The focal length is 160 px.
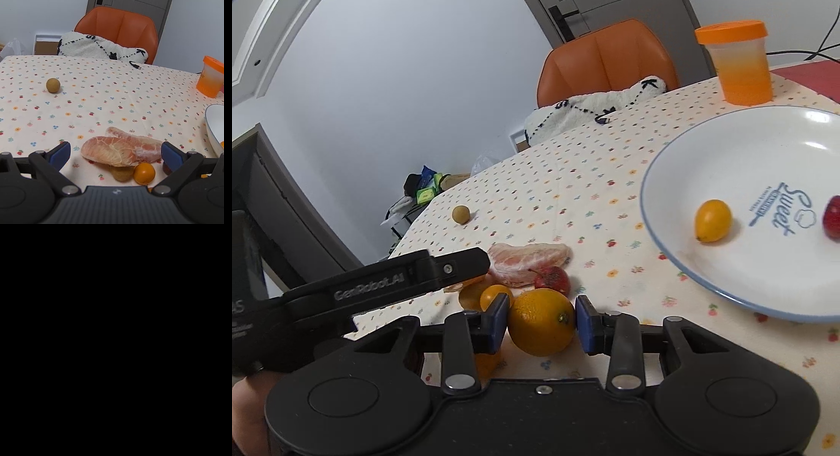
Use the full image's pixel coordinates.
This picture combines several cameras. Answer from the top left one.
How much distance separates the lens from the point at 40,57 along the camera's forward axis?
38.8 cm

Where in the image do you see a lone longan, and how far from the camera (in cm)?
(53, 85), 26.3 cm

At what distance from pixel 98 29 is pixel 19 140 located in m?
0.82

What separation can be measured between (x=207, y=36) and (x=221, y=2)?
0.34m

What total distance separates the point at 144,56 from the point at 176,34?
919 mm

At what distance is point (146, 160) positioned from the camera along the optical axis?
18.5 centimetres

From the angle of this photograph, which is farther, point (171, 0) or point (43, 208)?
point (171, 0)

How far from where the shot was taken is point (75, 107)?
252 millimetres

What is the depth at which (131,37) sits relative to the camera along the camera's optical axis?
82.8 centimetres

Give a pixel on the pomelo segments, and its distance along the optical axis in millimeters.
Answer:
(118,151), 155 millimeters

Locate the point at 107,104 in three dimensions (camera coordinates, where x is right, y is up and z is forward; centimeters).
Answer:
(-0.7, 1.4, 27.9)

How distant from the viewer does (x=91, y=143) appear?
0.18 meters

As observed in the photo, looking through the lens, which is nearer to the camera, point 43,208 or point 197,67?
point 43,208

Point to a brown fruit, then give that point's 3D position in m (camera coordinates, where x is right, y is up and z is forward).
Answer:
(121, 174), at (0.010, -0.067, 0.158)

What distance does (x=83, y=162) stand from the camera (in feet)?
0.58

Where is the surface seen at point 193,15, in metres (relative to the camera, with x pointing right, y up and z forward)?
(0.740, 0.875, 1.093)

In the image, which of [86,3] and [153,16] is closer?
[86,3]

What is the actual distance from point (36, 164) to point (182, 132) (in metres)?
0.24

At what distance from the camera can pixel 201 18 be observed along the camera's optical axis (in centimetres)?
101.7

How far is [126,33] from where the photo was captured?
2.718 ft
